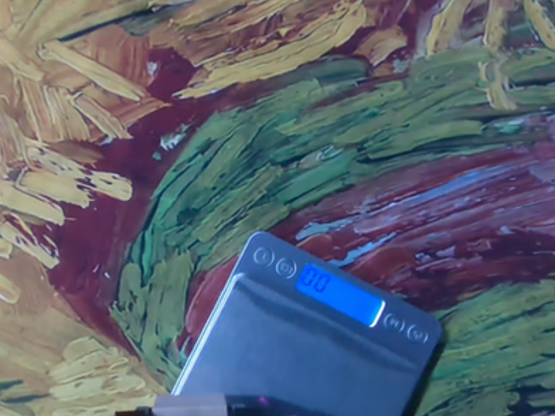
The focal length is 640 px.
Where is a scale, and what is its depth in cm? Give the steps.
Position in the image: (317, 344)
Edge pixels: (212, 309), (408, 406)
Size in pixels = √((408 − 212)² + (406 − 309)²) = 219 px
Real size ≈ 10.6 cm
Distance from the camera = focal length × real size / size in pixels = 640 × 10.6 / 219 = 31.0 cm
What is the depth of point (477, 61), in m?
0.333
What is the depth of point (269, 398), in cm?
31.2
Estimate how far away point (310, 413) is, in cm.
31.1
